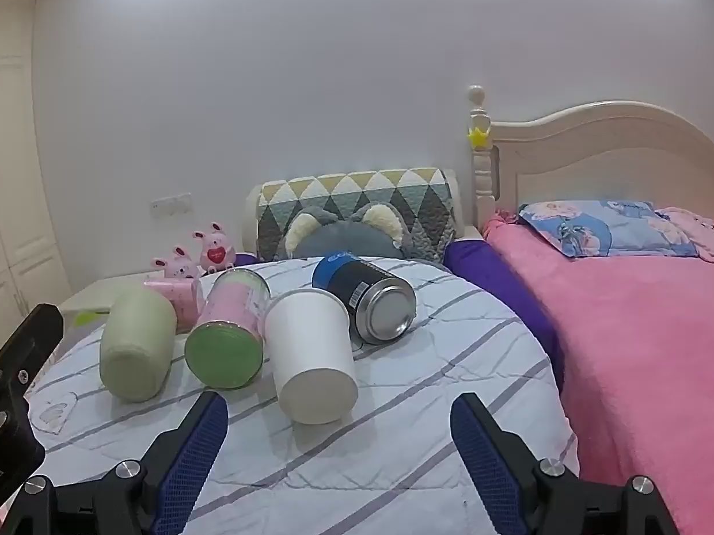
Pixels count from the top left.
To centre the cream headboard near (x=607, y=149), which direction would be counterproductive to pan, right or left?
A. right
B. left

B

With pixel columns counted from the left edge, is the centre column minus the cream headboard near (x=607, y=149)'s column negative or positive?
A. positive
B. negative

B

